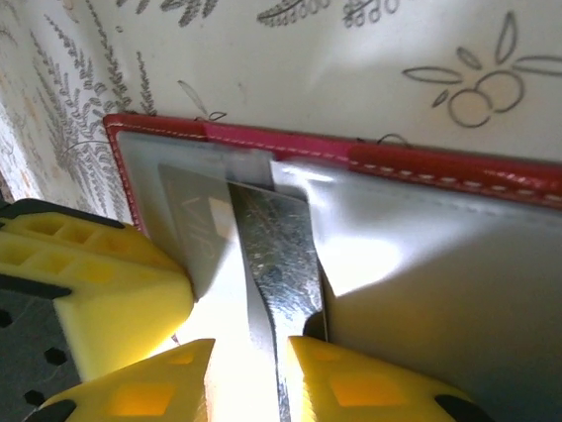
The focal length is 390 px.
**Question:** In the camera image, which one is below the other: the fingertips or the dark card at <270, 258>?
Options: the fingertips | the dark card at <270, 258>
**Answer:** the fingertips

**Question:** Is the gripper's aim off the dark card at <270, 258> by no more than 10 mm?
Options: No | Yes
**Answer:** No

